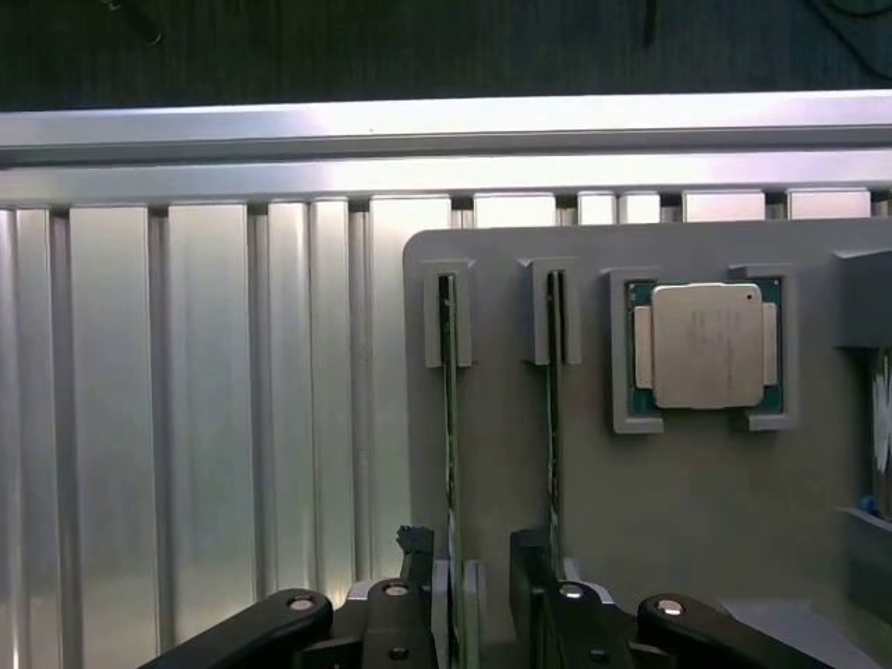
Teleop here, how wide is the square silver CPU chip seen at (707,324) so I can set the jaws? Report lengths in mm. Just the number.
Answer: 38
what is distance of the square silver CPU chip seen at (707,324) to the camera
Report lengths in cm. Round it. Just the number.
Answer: 19
